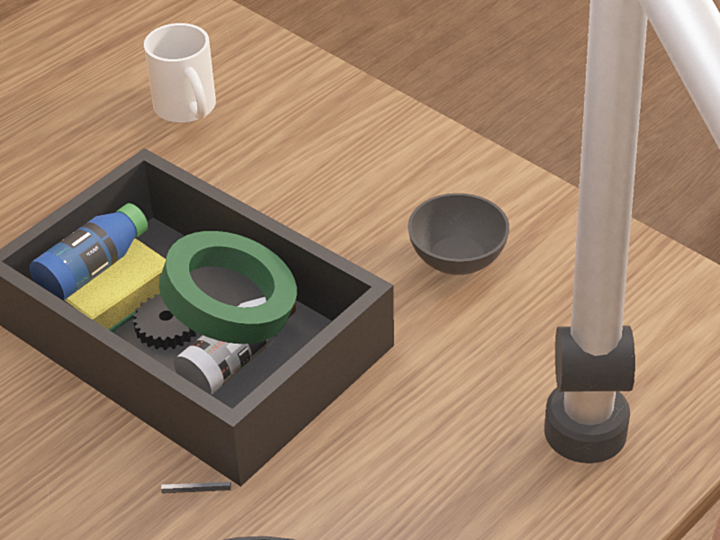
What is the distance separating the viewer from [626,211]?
111.4 centimetres

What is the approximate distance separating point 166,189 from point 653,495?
0.53 metres

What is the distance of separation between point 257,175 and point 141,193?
0.13 meters

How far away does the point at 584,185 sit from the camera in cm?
110.8

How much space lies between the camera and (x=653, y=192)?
100.46 inches

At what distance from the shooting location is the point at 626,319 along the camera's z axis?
4.455 ft

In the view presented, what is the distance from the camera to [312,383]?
4.111 ft

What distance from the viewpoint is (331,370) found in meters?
1.27

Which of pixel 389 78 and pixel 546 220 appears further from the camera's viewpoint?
pixel 389 78

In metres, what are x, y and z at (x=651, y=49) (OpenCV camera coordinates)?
(0.544, -0.412, 2.843)

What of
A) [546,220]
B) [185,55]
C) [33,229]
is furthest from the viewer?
[185,55]

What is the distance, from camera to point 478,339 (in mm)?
1345

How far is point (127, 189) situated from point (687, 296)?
0.52 meters

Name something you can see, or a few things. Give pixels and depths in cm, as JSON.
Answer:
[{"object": "bowl", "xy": [458, 232], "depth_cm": 143.7}, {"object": "gear", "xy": [159, 325], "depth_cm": 134.4}]

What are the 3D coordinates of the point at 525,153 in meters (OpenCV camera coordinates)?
(0.286, -0.202, 2.633)

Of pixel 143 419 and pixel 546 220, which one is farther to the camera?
pixel 546 220

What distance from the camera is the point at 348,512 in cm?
121.2

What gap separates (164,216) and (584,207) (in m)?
0.49
